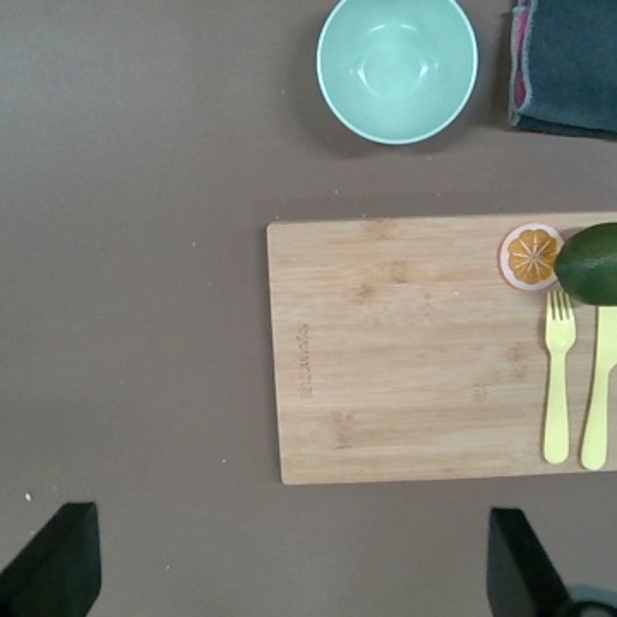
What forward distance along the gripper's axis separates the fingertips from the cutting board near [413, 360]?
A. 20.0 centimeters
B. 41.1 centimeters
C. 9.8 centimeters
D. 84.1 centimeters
B
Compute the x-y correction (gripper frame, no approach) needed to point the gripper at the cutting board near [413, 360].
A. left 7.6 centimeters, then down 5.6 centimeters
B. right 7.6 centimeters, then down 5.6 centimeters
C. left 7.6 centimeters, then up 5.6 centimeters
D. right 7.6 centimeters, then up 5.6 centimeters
B
